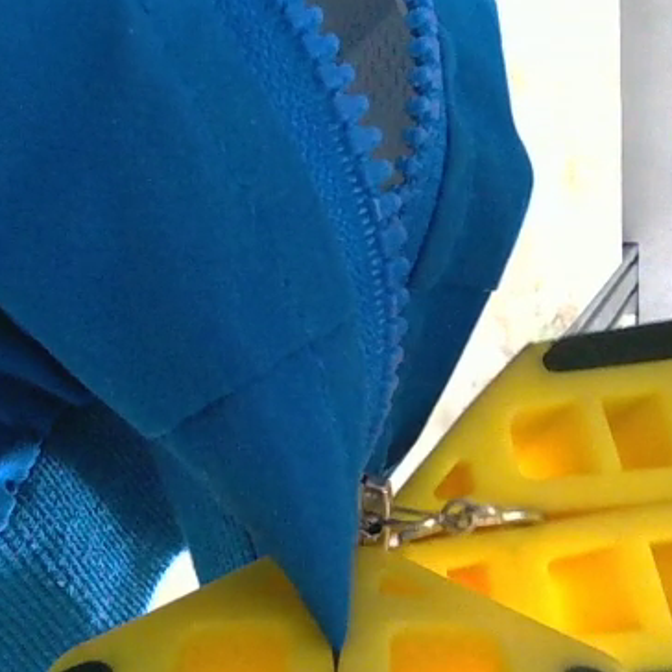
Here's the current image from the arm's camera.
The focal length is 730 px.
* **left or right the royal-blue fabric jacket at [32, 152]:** left
